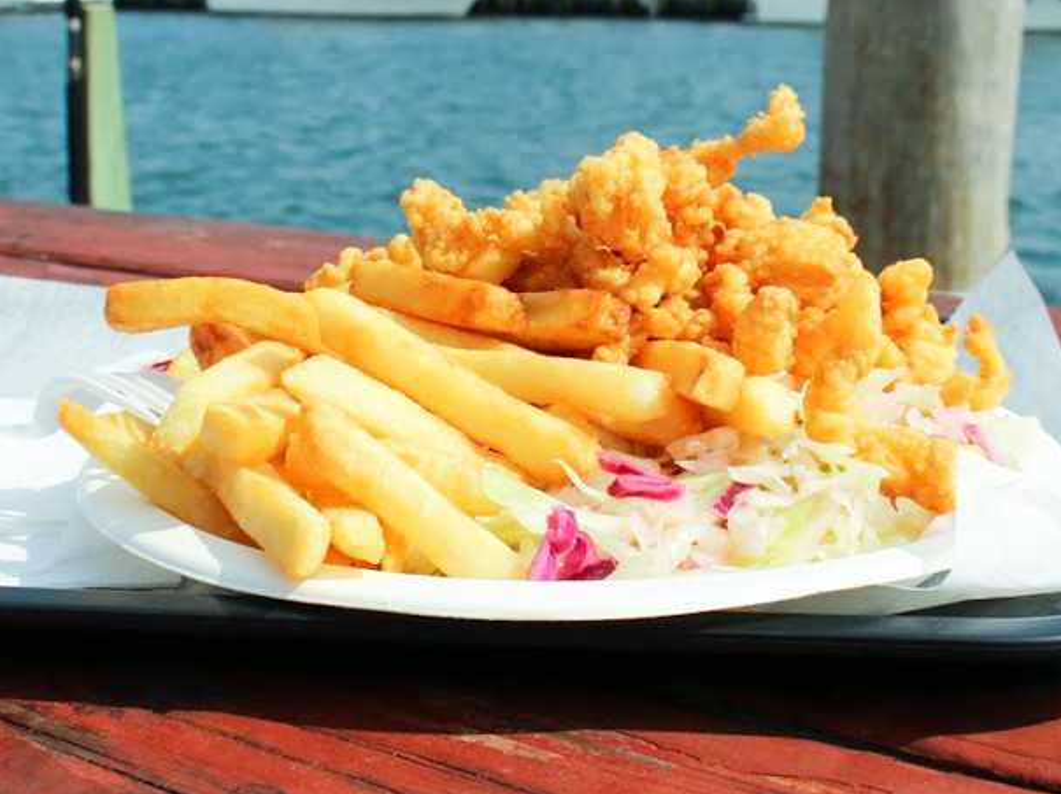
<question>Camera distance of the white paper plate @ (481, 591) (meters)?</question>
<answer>approximately 0.539 meters</answer>
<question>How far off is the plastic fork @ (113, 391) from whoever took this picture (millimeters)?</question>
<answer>approximately 655 millimeters</answer>
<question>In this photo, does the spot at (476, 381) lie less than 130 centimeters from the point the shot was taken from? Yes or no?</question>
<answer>yes</answer>
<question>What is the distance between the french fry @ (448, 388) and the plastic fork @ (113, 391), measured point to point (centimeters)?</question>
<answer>approximately 10.6 centimeters</answer>
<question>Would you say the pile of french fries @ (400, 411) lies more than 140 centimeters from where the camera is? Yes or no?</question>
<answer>no</answer>
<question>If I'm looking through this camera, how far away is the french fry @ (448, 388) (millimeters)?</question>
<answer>approximately 605 millimeters</answer>
